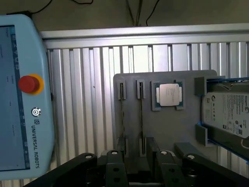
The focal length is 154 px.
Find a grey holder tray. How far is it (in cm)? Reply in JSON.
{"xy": [171, 132], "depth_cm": 30.7}
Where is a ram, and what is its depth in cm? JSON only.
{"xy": [140, 116], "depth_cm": 30.6}
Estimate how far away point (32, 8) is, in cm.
116.9
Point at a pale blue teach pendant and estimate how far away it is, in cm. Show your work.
Position in the image: (24, 97)
Opposite edges: (27, 178), (27, 16)
Size in pixels = 178 − 16 = 162 px
Actual size ≈ 29.0 cm
Depth = focal length × actual size ÷ size in pixels = 154 × 29.0 ÷ 162 = 27.6 cm
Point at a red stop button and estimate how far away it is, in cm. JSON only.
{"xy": [28, 83], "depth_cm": 24.9}
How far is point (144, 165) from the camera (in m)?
0.31
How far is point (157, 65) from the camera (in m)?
0.31
